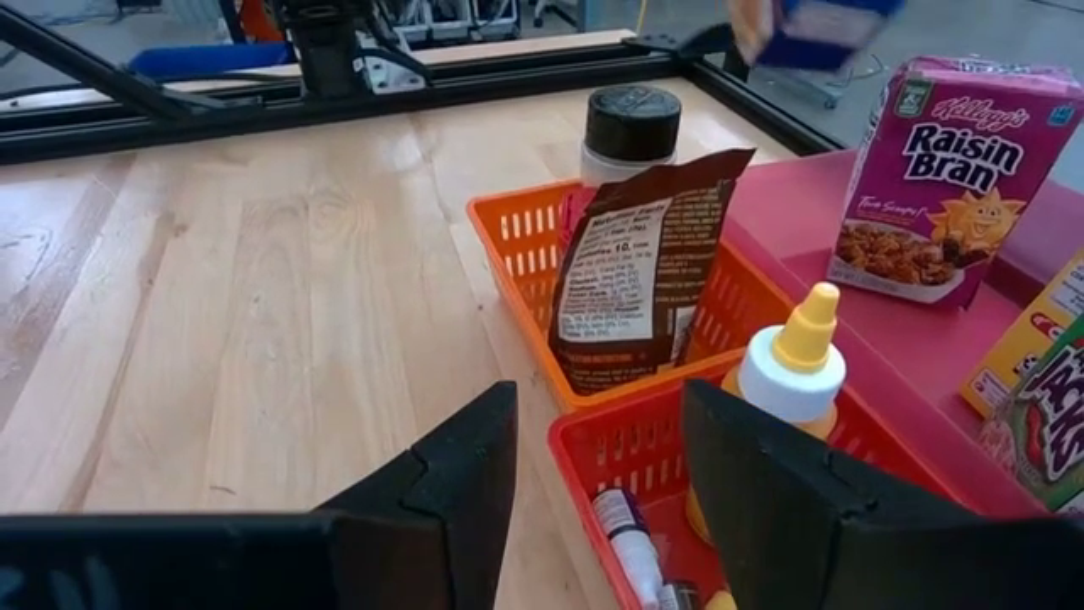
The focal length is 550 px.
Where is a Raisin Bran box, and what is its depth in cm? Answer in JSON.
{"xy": [923, 178], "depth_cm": 27.4}
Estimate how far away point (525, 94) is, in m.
0.558
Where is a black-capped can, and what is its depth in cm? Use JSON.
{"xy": [630, 124], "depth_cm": 24.5}
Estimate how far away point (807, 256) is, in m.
0.351
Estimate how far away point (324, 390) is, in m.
0.274
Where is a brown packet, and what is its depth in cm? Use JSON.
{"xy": [641, 268], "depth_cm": 21.7}
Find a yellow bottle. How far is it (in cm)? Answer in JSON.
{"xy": [791, 368], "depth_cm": 15.2}
